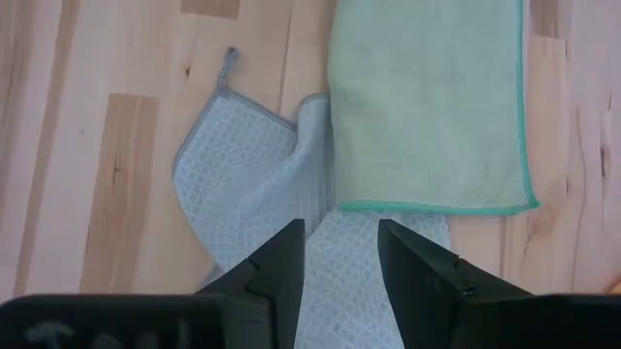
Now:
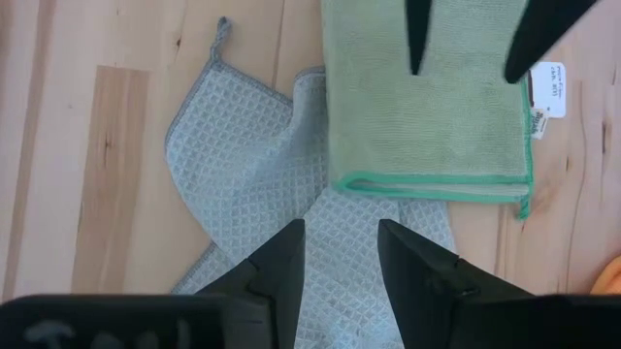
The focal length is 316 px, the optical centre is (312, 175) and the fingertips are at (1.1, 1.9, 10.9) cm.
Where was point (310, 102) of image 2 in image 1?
[315, 127]
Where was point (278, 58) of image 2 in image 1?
[283, 85]
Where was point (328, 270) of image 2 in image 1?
[332, 295]
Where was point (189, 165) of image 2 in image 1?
[196, 189]
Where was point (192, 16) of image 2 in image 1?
[201, 46]
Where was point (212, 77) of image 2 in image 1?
[220, 103]
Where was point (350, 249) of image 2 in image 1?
[354, 272]
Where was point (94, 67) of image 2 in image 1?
[107, 95]
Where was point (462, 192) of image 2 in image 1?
[463, 216]
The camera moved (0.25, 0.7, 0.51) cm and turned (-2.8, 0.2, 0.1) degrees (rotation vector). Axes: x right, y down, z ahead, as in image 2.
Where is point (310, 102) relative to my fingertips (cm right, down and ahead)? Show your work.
Match in image 1: (315, 127)
Lens distortion: small
Corrected for the turn = (315, 127) rotated by (2.8, -0.2, -0.1) degrees = (314, 111)
Shift in y = 111 - 102 = 9 px, too small to triangulate
Depth ≈ 24.4 cm
Right of the camera = (x - centre x) * depth / focal length = (310 - 312) * 24.4 / 316 = -0.2 cm
Down from the camera = (y - centre y) * depth / focal length = (102 - 175) * 24.4 / 316 = -5.6 cm
Offset = (right, down, depth) - fingertips = (-0.2, -5.6, 24.4) - (1.1, 1.9, 10.9) = (-1.3, -7.5, 13.5) cm
Between the fingers? no
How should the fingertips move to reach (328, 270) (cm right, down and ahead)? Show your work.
Match in image 1: (332, 295)
Lens distortion: small
Corrected for the turn = (332, 295) rotated by (2.8, -0.2, -0.1) degrees = (331, 278)
Shift in y = 278 - 270 = 8 px, too small to triangulate
Depth ≈ 23.3 cm
Right of the camera = (x - centre x) * depth / focal length = (328 - 312) * 23.3 / 316 = 1.2 cm
Down from the camera = (y - centre y) * depth / focal length = (270 - 175) * 23.3 / 316 = 7.0 cm
Offset = (right, down, depth) - fingertips = (1.2, 7.0, 23.3) - (1.1, 1.9, 10.9) = (0.1, 5.1, 12.4) cm
Between the fingers? no
